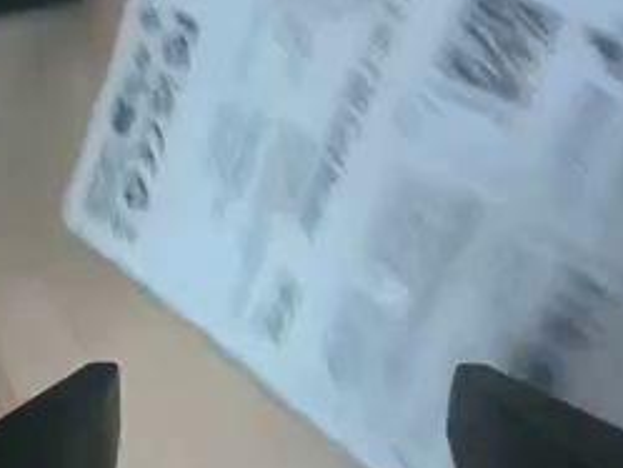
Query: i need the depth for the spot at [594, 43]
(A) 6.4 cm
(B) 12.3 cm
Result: B
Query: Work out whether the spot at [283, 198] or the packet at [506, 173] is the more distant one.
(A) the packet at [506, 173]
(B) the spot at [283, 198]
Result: B
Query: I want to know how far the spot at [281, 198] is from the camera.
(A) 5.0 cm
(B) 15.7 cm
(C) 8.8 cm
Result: B
